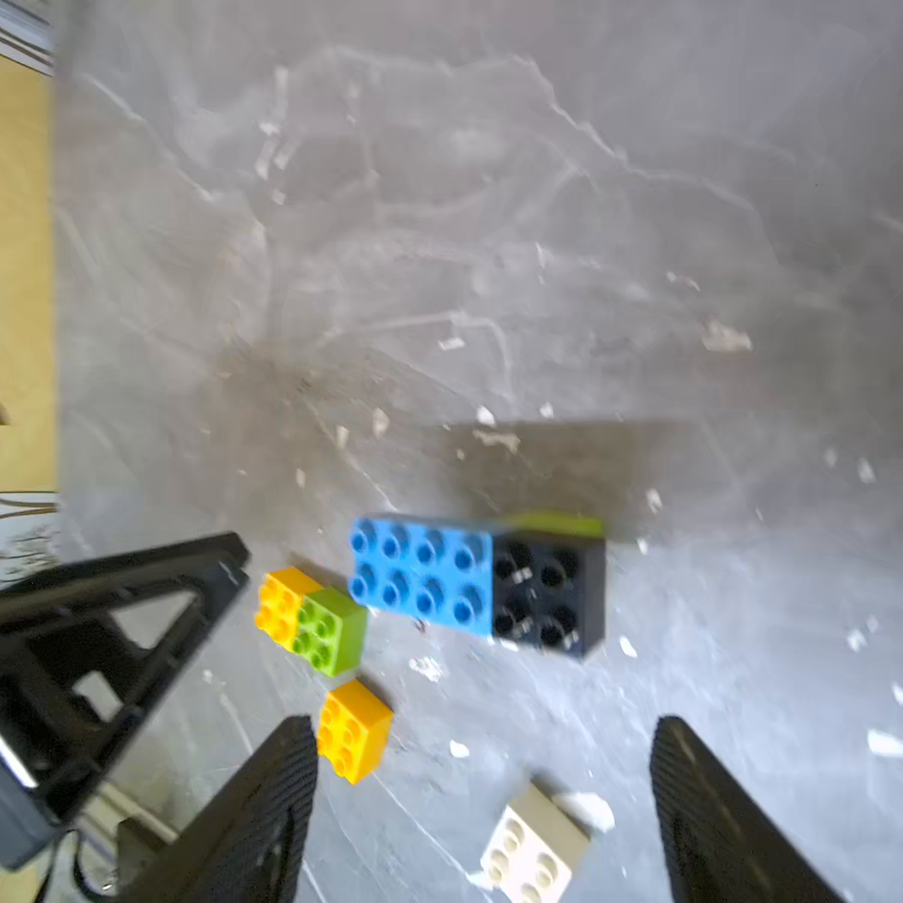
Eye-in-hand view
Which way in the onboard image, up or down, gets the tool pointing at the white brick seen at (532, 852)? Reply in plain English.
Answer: Down, toward the white brick seen at (532, 852).
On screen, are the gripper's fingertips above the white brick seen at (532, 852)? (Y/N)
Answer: Y.
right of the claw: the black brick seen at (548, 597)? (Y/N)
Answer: Y
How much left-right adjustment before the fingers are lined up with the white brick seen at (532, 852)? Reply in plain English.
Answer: That's 0.9 inches to the right.
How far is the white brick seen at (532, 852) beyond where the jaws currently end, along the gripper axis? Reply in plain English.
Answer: 2.0 inches.
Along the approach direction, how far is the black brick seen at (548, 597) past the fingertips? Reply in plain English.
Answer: 2.2 inches ahead.
